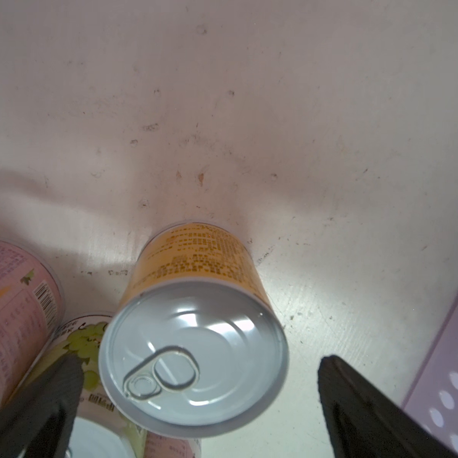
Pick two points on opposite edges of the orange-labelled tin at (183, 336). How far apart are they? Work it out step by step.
True span ≈ 7.2 cm
Endpoints: (100, 373), (268, 299)
Span in pixels = √((268 − 100)² + (373 − 299)²) = 184 px
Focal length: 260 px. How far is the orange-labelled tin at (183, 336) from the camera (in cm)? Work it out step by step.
Distance from the camera = focal length × true span / span in pixels = 260 × 7.2 / 184 = 10.2 cm
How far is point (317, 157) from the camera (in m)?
0.137
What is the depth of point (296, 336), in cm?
17.3
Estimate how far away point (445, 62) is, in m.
0.124
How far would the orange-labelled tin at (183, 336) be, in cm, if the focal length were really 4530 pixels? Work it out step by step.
Distance from the camera = focal length × true span / span in pixels = 4530 × 7.2 / 184 = 177.3 cm
